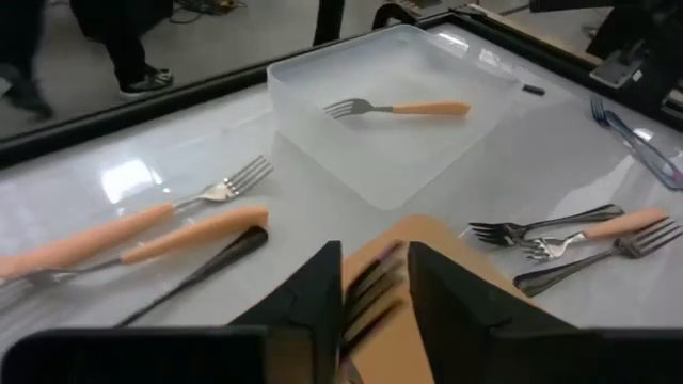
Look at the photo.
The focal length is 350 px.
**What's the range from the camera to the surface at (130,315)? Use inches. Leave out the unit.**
9.1

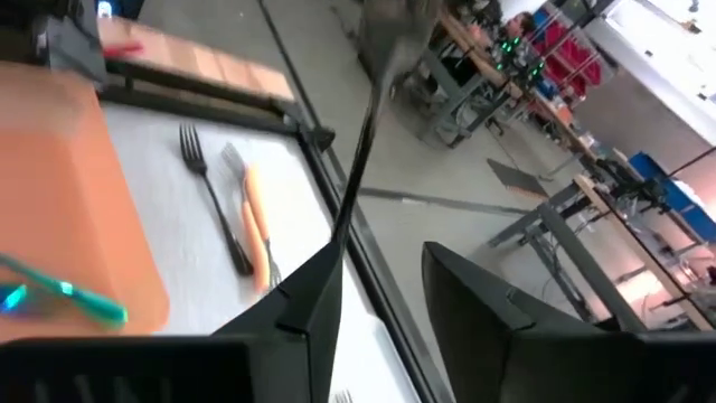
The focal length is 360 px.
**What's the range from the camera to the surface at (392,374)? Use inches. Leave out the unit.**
16.7

